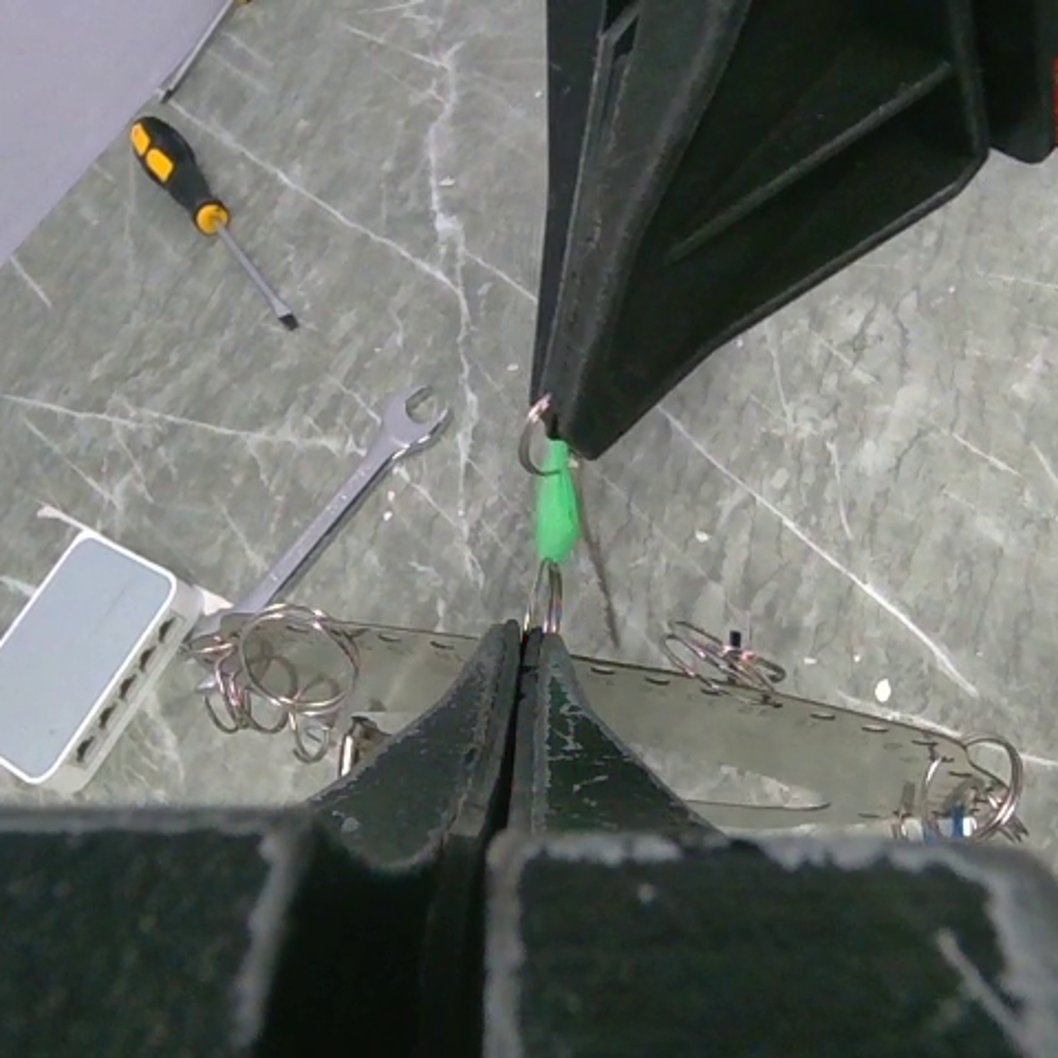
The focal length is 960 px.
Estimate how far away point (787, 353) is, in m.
0.43
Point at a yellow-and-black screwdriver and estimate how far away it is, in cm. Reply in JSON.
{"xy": [164, 153], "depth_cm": 55.7}
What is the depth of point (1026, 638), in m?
0.35
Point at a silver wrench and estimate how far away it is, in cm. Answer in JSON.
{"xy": [404, 435], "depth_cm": 45.2}
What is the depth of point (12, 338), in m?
0.55
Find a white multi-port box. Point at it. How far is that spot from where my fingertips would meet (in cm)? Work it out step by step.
Where the fingertips would meet: at (529, 647), depth ≈ 14.9 cm
White multi-port box: at (54, 695), depth ≈ 41.0 cm
Ahead = object depth - fingertip depth = 41.0 - 14.9 = 26.1 cm
Right of the fingertips ≈ -21.7 cm
Down from the fingertips ≈ 5.2 cm
Total distance = sqrt(ahead^2 + right^2 + down^2) = sqrt(26.1^2 + (-21.7)^2 + 5.2^2) = 34.3 cm
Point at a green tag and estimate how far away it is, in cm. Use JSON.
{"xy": [554, 523], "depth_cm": 17.0}
